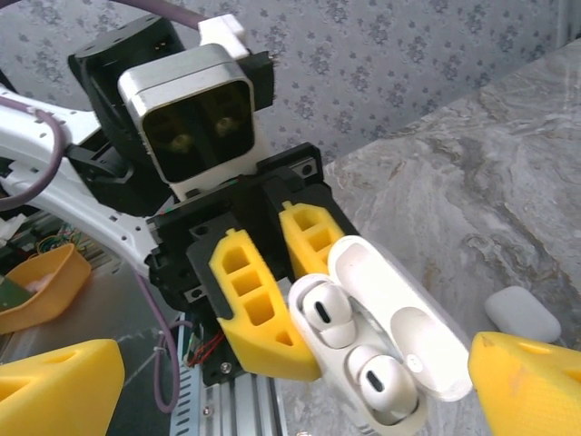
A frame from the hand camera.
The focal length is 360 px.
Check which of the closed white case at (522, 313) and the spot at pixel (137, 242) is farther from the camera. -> spot at pixel (137, 242)
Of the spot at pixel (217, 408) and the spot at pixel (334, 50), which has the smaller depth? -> spot at pixel (217, 408)
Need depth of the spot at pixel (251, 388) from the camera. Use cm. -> 41
